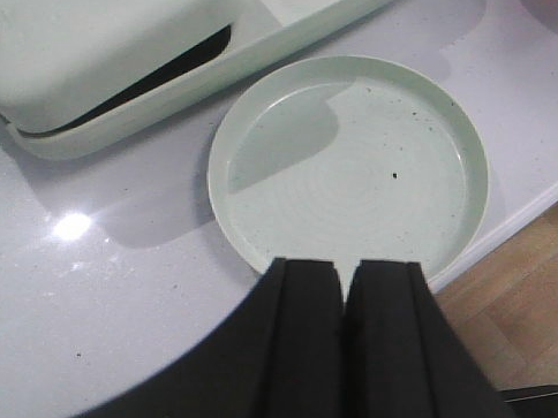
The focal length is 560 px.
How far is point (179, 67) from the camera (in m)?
0.354
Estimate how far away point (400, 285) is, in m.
0.104
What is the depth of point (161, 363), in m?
0.328
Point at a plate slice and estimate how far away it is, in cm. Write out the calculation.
Location: (345, 160)
Edges: (209, 182), (485, 162)
Span in pixels = √((485 - 209)² + (182 - 162)²) = 277 px
Physical span ≈ 18.4 cm
Depth = focal length × physical span / span in pixels = 560 × 18.4 / 277 = 37.2 cm
